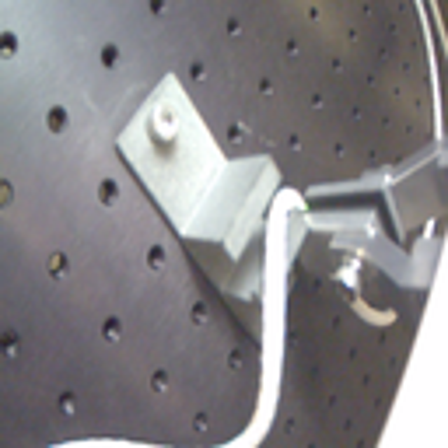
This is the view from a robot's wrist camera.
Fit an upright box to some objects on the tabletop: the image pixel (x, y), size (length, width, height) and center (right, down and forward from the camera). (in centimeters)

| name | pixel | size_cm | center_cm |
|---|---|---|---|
| silver metal bracket | [215, 204] | [8.1, 3.0, 2.8] | [0.3, -0.2, 12.9] |

